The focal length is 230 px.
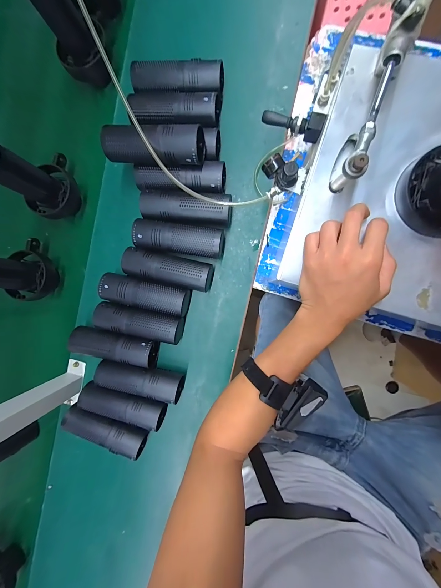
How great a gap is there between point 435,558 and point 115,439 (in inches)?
36.86

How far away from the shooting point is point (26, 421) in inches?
14.94

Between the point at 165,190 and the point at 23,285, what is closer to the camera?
the point at 165,190

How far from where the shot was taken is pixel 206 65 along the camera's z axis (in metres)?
0.396

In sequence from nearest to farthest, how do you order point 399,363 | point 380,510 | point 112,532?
1. point 380,510
2. point 112,532
3. point 399,363

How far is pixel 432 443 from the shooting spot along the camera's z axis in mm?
359

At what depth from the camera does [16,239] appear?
0.551 m

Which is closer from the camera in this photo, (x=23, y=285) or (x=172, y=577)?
(x=172, y=577)

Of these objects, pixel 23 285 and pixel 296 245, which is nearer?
pixel 296 245

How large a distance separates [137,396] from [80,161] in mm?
523

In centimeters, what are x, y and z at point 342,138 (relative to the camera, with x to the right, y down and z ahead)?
(15.3, -19.6, 28.8)

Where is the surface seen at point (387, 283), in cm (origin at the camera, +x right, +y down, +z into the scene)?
(18.6, -1.1, 25.5)

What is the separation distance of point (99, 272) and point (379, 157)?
0.503 m

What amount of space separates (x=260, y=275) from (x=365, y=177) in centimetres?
22.7

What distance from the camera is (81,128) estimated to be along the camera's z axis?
1.713 feet

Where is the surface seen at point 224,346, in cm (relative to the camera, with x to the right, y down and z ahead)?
(0.8, 10.4, 45.7)

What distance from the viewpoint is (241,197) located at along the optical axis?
17.38 inches

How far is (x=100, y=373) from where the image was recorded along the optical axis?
435 millimetres

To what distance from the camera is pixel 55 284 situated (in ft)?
1.624

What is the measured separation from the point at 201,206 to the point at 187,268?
0.110 metres

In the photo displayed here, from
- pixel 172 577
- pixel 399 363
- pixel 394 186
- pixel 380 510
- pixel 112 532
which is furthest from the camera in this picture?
pixel 399 363

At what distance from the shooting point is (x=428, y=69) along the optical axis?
0.273 metres

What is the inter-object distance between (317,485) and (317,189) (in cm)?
43.2
